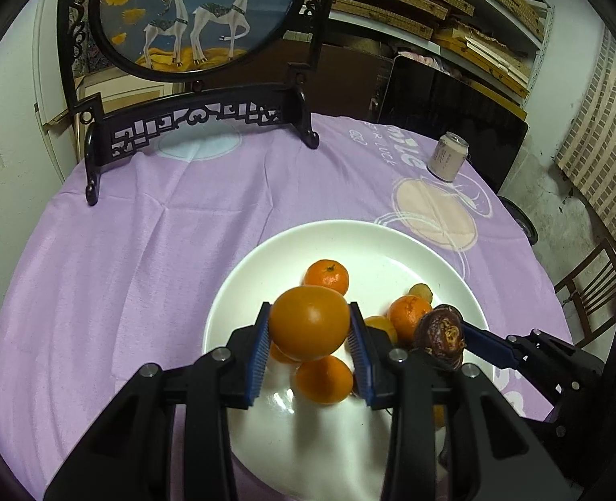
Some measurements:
Figure out whether the purple cloth located at [148, 247] or the spot at [180, 323] is nearer the camera.
Answer: The spot at [180, 323]
In terms of distance to the camera, which is greater: the orange fruits located at [324, 379] or the orange tomato located at [309, 322]?
Answer: The orange fruits
How far into the scene is the spot at [384, 282], counting from the camera?
Answer: Approx. 0.240 m
Distance of the spot at [232, 138] from the lens?
Answer: Approx. 0.386 m
What's the as-the-crow-flies distance from the spot at [180, 323] to the purple cloth located at [148, 247]?
Answer: Approx. 0.090 m
Which one's nearer, the spot at [127, 131] or the spot at [311, 262]?
Answer: The spot at [311, 262]
what depth is the spot at [339, 290] at
Answer: Approx. 0.201 m
Estimate how far from the lens the spot at [462, 304] is.
Answer: Approx. 0.217 m
